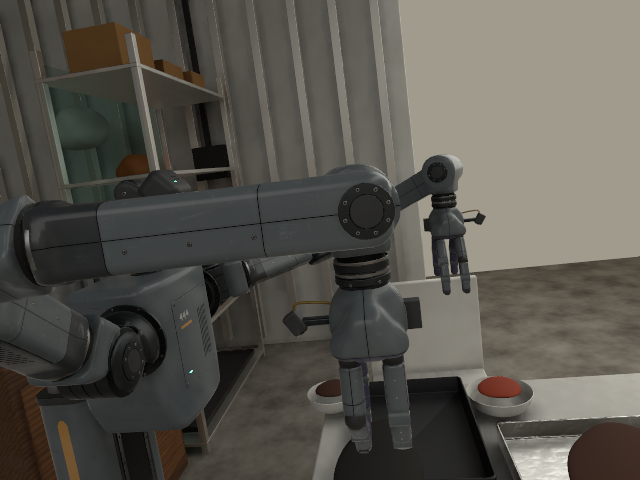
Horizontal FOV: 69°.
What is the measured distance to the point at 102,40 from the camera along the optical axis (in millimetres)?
2235

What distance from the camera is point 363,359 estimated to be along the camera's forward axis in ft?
1.531

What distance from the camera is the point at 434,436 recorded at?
110.5 cm

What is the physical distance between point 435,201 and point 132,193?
0.673 m

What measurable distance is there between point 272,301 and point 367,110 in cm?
166.9

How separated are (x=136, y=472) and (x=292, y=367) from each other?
2.378 m

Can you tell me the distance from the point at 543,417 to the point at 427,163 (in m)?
0.672

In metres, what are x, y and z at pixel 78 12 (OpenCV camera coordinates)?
(-1.853, -1.746, 3.605)

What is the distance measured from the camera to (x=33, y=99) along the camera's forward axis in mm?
3772

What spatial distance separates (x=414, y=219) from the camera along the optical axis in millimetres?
3562

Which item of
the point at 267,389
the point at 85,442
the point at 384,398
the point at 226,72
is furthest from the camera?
the point at 226,72

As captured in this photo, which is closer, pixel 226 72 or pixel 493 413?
pixel 493 413

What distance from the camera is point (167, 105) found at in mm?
3295

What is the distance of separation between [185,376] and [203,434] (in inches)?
67.53

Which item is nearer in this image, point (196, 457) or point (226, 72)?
point (196, 457)

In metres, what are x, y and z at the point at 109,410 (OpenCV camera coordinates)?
(-0.395, 0.320, 0.882)

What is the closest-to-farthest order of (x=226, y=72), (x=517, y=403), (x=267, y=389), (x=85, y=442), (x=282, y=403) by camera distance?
(x=85, y=442) < (x=517, y=403) < (x=282, y=403) < (x=267, y=389) < (x=226, y=72)

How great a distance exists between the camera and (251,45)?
3.391 meters

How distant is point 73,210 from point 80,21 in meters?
3.982

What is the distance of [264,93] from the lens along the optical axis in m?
3.439

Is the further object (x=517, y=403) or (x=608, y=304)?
(x=608, y=304)

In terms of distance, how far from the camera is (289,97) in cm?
352.0

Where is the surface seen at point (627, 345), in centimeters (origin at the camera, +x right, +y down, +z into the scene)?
(199.1, 68.3, 304.2)
